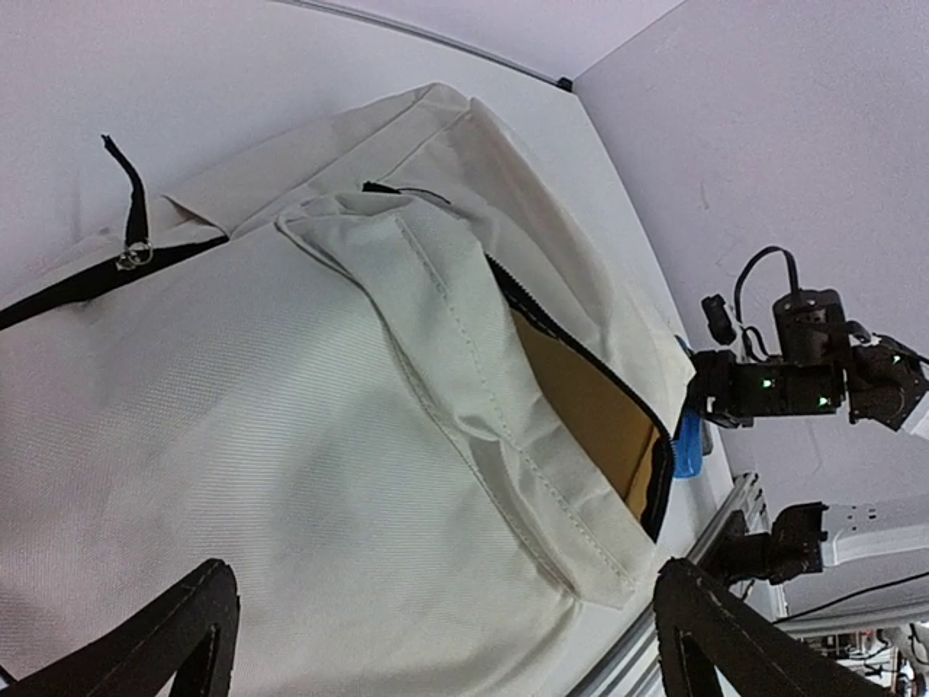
Advance the TCP 200 mm along its approach direction: would it remain short of the black zipper pull strap located at column 137, row 254? Reply YES or NO.
=> NO
Lateral offset direction of the black zipper pull strap located at column 137, row 254 relative to the TCP: left or right?
=> left
